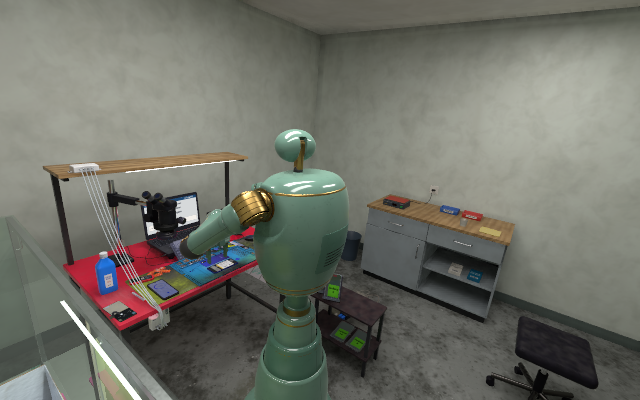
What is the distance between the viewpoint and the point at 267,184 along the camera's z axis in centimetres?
102.4

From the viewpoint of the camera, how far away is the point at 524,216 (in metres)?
2.646

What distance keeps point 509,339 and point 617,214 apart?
4.208 ft

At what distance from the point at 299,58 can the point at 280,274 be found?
290.1cm

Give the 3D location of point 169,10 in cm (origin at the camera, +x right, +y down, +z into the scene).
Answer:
(-109.0, -137.3, 213.1)

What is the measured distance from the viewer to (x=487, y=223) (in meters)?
2.632

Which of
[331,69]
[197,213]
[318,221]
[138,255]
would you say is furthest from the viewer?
[331,69]

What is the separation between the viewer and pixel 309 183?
101.7 centimetres

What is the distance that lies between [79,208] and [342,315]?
2.073 m

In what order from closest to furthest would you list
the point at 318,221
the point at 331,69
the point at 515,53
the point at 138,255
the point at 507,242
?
the point at 318,221 < the point at 138,255 < the point at 507,242 < the point at 515,53 < the point at 331,69

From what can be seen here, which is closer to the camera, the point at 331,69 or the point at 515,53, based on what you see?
the point at 515,53

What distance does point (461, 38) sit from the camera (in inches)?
105.01

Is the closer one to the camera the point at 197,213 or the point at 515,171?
the point at 197,213

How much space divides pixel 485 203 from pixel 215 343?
2628mm

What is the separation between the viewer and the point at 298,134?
1.103 meters

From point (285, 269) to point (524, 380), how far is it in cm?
204.2

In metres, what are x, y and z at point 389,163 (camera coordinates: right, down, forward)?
(0.780, -0.410, 3.303)

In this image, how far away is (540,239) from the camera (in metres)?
2.609

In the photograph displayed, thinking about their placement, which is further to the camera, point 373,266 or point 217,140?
point 373,266

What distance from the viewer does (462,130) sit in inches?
110.50

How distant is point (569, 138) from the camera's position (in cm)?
236.4

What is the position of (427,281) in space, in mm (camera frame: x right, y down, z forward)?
(1076, 816, 2945)

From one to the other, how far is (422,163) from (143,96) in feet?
8.420
